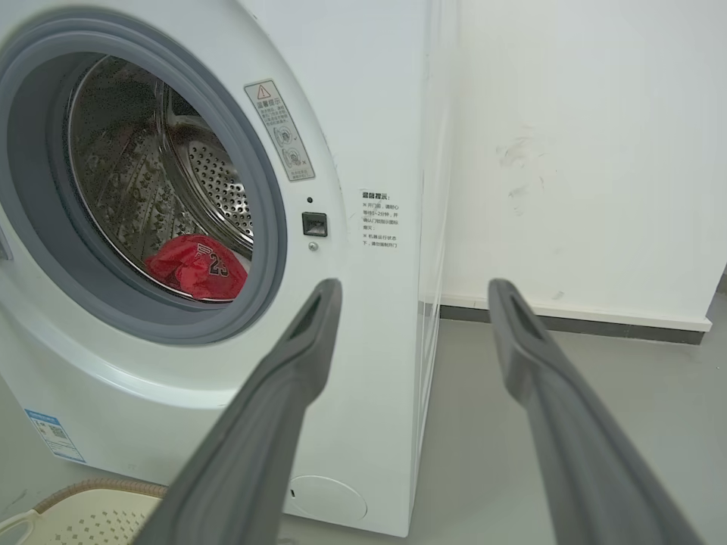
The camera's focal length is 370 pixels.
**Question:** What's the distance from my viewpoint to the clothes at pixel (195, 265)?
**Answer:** Approximately 55.4 centimetres

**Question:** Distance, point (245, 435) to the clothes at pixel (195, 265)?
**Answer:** Approximately 53.3 centimetres

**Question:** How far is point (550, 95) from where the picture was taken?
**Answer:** Approximately 74.1 centimetres

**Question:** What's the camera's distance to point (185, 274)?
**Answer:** Approximately 54.7 centimetres

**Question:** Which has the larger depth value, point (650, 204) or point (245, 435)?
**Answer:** Point (650, 204)

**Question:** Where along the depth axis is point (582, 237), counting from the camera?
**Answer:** Approximately 84.1 centimetres

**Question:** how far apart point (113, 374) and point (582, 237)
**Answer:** Approximately 93.5 centimetres

